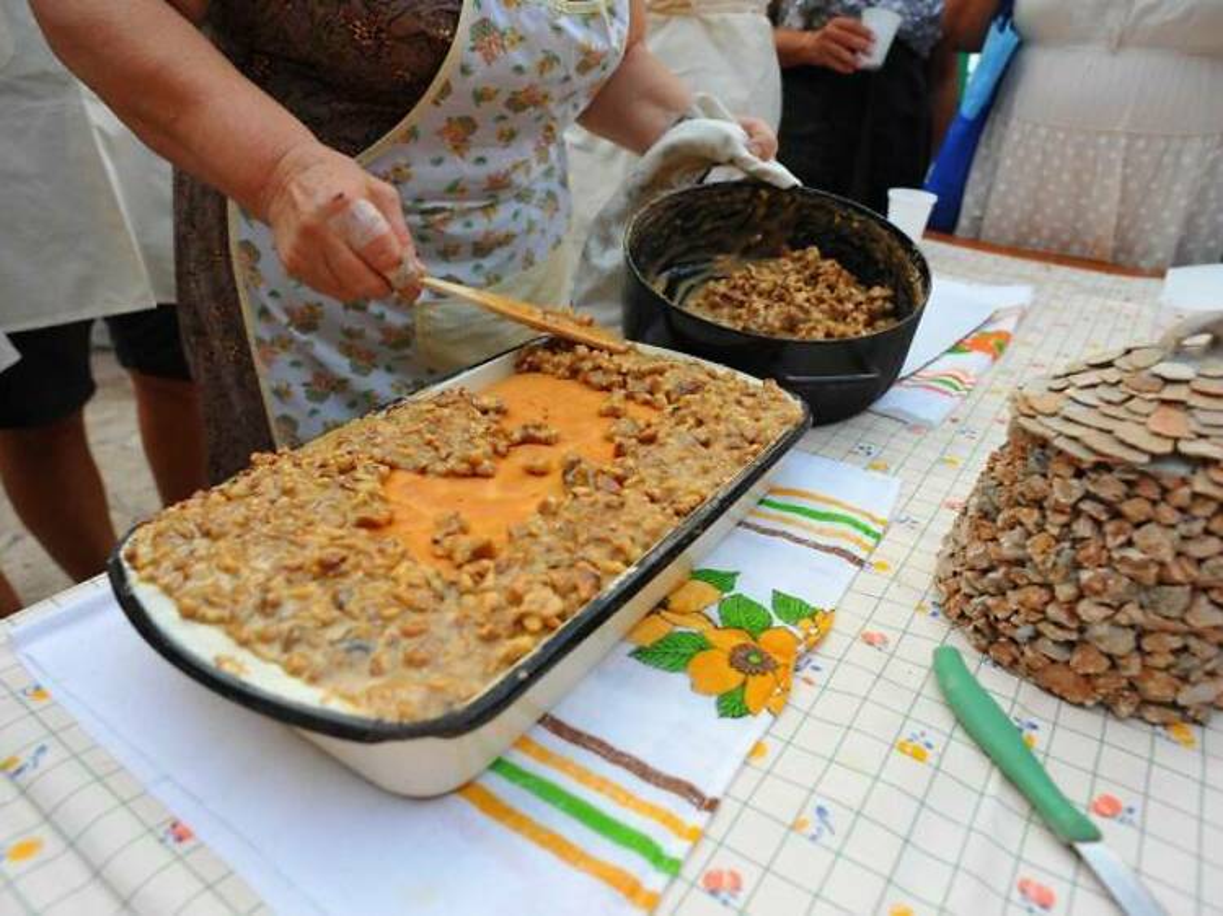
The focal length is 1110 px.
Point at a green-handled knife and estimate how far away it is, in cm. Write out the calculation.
Pixel: (1036, 779)
Endpoints: (935, 649), (1147, 913)
Size in pixels = sqrt((1147 - 935)**2 + (913 - 649)**2) = 339 px
Physical size ~ 16.8 cm
Depth = focal length * physical size / size in pixels = 1110 * 16.8 / 339 = 55.0 cm
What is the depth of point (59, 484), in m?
1.029
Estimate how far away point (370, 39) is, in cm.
69.5
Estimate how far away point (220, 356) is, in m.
0.828
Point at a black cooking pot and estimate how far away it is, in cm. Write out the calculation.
Pixel: (765, 233)
Endpoints: (625, 237), (915, 328)
Size in pixels = sqrt((915 - 625)**2 + (328 - 237)**2) = 304 px
Physical size ~ 23.2 cm
Depth = focal length * physical size / size in pixels = 1110 * 23.2 / 304 = 84.7 cm
